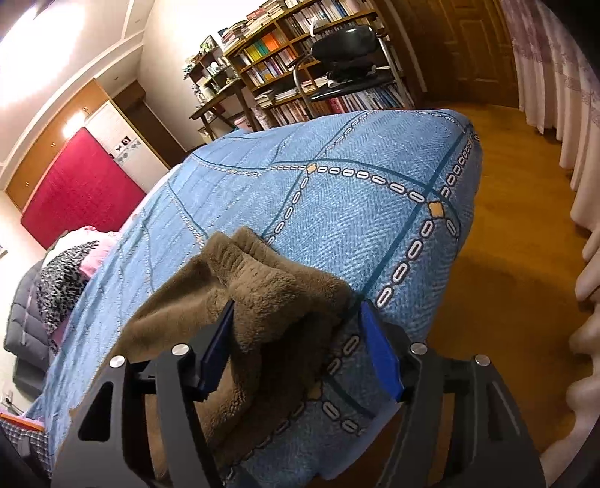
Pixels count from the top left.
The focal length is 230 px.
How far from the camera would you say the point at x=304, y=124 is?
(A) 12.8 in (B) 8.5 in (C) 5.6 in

(A)

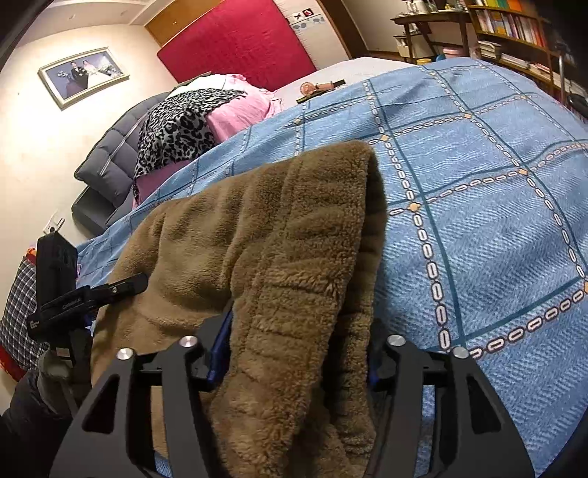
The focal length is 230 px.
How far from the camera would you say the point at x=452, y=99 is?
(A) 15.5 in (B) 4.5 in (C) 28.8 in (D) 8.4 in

(D)

